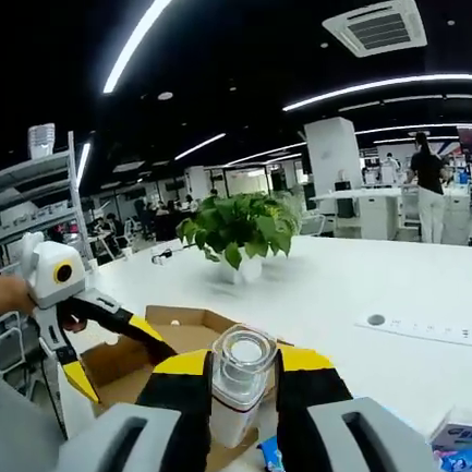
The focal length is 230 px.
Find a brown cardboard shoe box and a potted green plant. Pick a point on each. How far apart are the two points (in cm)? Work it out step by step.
Brown cardboard shoe box: pixel (117, 367), depth: about 35.8 cm
Potted green plant: pixel (236, 230), depth: about 66.1 cm
Difference across the image: about 36.5 cm
Depth difference = 66.1 - 35.8 = 30.3 cm
Total distance = sqrt(difference across the image^2 + depth difference^2) = sqrt(36.5^2 + 30.3^2) = 47.4 cm
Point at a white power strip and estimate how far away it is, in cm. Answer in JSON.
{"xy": [374, 323], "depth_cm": 40.7}
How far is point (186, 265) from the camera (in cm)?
106.6
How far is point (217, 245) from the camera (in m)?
0.678
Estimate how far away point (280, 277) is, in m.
0.743
